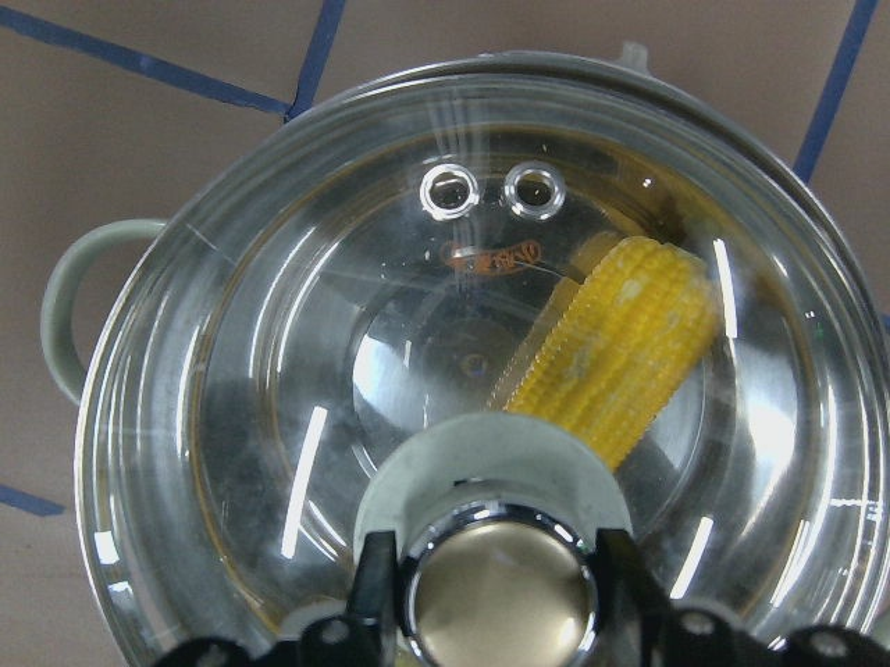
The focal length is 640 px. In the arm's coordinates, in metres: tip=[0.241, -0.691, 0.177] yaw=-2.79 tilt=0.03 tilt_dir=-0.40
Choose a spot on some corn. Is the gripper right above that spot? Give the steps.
Corn: pixel (627, 349)
Going straight down, the gripper lands at: (497, 570)
Gap right in the picture ~ 0.052 m
Gap up in the picture ~ 0.047 m
Picture right, in the arm's axes = (cos(yaw), sin(yaw)) = (cos(-2.79), sin(-2.79)) = (-0.939, -0.344)
Picture up, in the arm's axes = (-sin(yaw), cos(yaw)) = (0.344, -0.939)
Move = gap right * picture right + gap up * picture up = 0.052 * (-0.939, -0.344) + 0.047 * (0.344, -0.939) = (-0.033, -0.062) m
Goal = tip + move = (0.241, -0.691) + (-0.033, -0.062) = (0.208, -0.753) m
Length of the move = sqrt((-0.033)**2 + (-0.062)**2) = 0.070 m
Lined up (within 0.02 m)? 0.070 >= 0.02, so no
